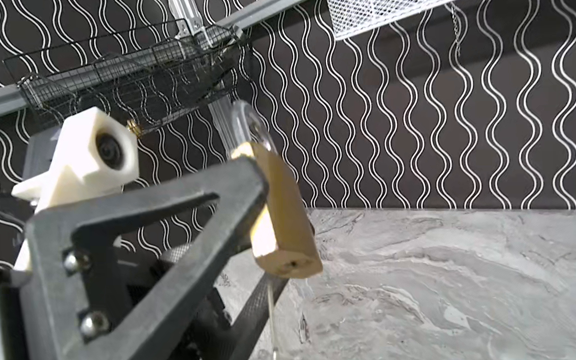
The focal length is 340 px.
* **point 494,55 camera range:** 50.1 centimeters
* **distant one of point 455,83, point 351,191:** point 351,191
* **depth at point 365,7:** 43.5 centimeters
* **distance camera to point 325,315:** 45.6 centimeters
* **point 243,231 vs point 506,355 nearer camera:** point 243,231
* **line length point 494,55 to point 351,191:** 33.9 centimeters
